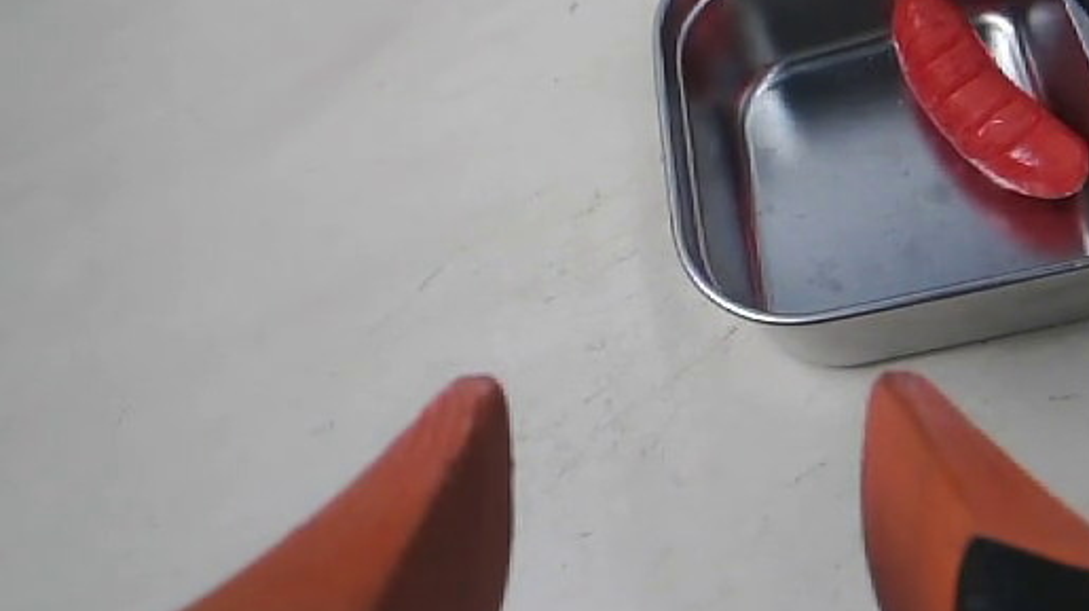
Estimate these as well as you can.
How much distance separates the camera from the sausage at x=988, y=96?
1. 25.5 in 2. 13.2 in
2.
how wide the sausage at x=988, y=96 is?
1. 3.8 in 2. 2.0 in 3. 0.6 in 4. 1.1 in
4.
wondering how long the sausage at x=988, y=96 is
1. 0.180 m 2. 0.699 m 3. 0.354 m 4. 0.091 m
4.
